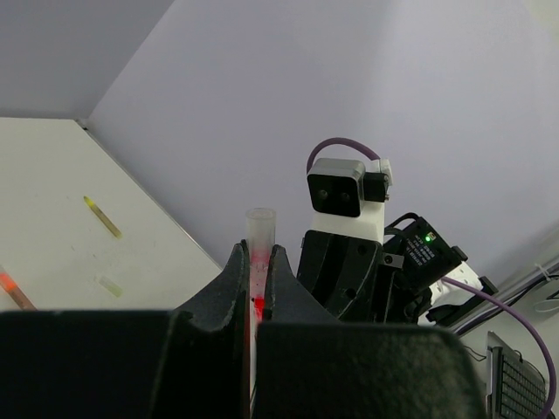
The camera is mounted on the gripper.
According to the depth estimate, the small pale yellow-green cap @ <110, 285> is 55.8 cm from the camera.
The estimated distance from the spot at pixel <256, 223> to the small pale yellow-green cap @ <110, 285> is 51.2 cm.
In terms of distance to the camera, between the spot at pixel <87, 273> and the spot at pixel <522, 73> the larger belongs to the spot at pixel <522, 73>.
